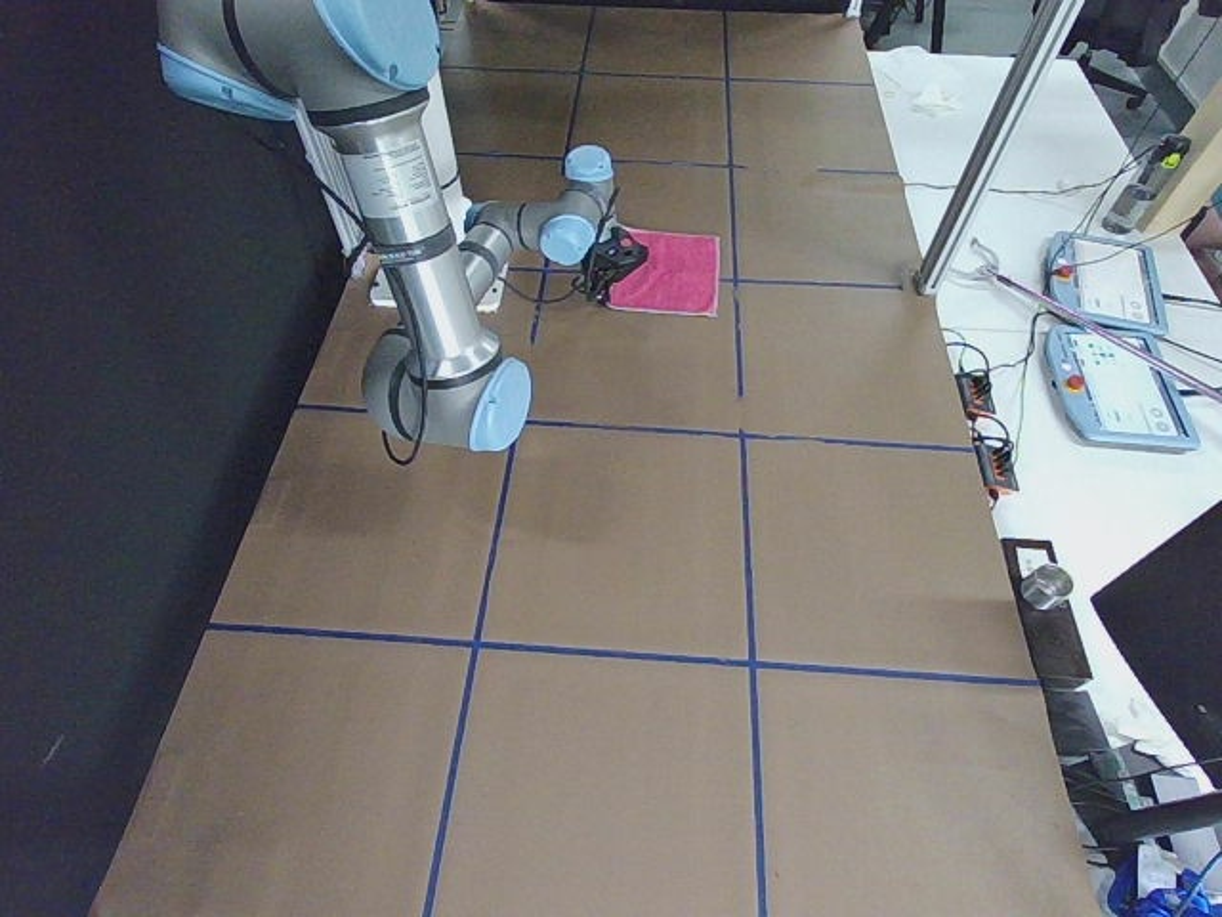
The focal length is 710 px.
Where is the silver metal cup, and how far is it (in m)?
(1049, 585), 1.087 m
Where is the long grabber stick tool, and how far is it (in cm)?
(993, 268), 161.7 cm
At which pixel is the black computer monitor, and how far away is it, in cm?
(1167, 608), 87.7 cm
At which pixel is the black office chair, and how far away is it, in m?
(1110, 37), 2.994 m
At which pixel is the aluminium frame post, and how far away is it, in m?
(1053, 31), 1.015 m
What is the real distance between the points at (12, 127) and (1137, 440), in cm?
173.6
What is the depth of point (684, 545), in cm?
111.2
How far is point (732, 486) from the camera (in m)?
1.18
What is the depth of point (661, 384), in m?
1.30
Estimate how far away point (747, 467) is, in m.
1.19
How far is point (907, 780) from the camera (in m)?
0.92
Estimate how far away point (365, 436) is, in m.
1.23
